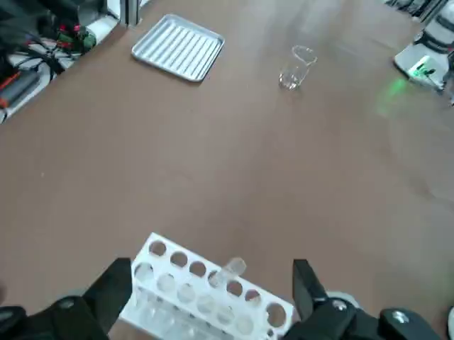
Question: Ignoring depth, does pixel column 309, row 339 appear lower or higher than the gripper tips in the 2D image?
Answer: lower

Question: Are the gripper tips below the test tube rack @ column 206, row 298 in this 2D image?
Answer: no

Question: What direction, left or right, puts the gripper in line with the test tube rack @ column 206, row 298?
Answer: left

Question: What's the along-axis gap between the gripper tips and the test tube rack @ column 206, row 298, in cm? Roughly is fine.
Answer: 18

